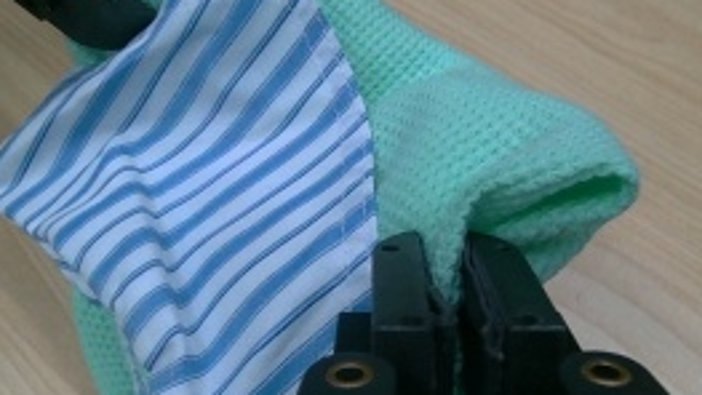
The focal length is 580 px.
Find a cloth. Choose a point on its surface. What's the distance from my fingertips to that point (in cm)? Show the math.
Where the fingertips would meet: pixel (437, 273), depth ≈ 11.2 cm
Cloth: pixel (182, 174), depth ≈ 14.3 cm
Ahead = object depth − fingertip depth = 14.3 − 11.2 = 3.1 cm
Right of the fingertips ≈ -6.0 cm
Down from the fingertips ≈ -2.3 cm
Straight-line distance = √(ahead² + right² + down²) = √(3.1² + (-6.0)² + (-2.3)²) = 7.1 cm
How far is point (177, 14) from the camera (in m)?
0.13
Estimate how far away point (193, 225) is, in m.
0.13
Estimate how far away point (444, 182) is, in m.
0.10
